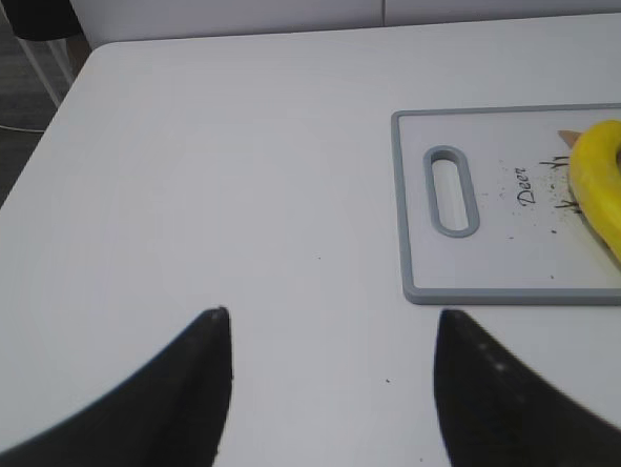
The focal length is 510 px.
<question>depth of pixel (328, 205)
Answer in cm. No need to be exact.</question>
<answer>47 centimeters.</answer>
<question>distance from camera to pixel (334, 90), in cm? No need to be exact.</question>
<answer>58 centimeters.</answer>
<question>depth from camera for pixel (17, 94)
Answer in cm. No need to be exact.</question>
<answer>186 centimeters.</answer>
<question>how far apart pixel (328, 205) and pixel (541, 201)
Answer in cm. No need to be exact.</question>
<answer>18 centimeters.</answer>
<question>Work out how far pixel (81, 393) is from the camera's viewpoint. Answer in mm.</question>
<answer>374 millimeters.</answer>
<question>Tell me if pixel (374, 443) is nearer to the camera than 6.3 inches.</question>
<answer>No.</answer>
